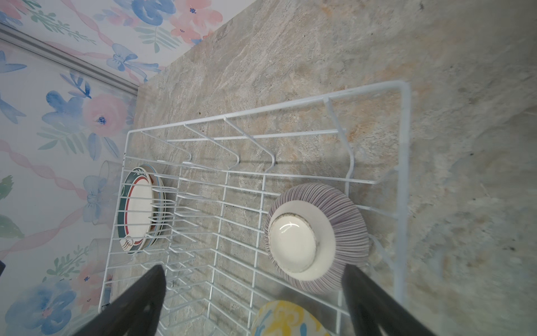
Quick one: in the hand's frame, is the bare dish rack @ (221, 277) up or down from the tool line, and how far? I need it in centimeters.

The up/down offset of the bare dish rack @ (221, 277) from the tool axis, in the tool frame, is 22.1 centimeters down.

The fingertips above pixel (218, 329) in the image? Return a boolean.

True.

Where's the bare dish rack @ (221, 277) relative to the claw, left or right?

Hmm, left.

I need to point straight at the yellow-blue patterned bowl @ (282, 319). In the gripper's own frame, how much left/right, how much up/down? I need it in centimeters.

The in-plane displacement from the gripper axis to the yellow-blue patterned bowl @ (282, 319) amounts to 3.3 centimeters right and 14.2 centimeters down.

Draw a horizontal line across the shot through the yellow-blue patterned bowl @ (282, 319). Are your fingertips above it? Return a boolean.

True.

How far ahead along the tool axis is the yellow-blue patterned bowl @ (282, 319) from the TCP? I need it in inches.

Approx. 2.0 inches.

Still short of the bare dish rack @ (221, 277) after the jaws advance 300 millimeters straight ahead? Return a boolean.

False

